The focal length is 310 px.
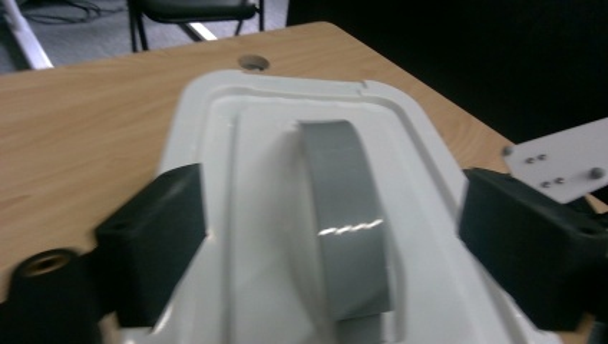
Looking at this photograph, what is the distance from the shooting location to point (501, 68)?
1033 mm

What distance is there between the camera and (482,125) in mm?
496

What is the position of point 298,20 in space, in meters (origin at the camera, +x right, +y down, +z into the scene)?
(-0.025, -0.723, 1.479)

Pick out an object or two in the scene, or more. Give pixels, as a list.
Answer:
- grey handle [347,208]
- lid [208,129]

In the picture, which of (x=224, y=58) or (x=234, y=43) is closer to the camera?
(x=224, y=58)

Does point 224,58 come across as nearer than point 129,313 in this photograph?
No

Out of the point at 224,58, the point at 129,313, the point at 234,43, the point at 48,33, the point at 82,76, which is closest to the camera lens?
the point at 129,313

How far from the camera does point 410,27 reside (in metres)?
1.166

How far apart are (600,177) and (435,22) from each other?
1.102 meters

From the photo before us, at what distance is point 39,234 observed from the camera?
0.822ft

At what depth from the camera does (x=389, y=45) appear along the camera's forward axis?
49.22 inches

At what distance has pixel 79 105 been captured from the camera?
354mm

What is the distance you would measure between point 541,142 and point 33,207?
0.398 meters

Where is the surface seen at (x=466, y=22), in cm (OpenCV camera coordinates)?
(54.6, -50.5, 103.8)

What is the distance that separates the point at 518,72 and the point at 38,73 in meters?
1.217

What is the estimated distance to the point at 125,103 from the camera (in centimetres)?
37.2

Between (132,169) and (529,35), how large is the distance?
1144 millimetres

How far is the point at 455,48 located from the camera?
1099 millimetres
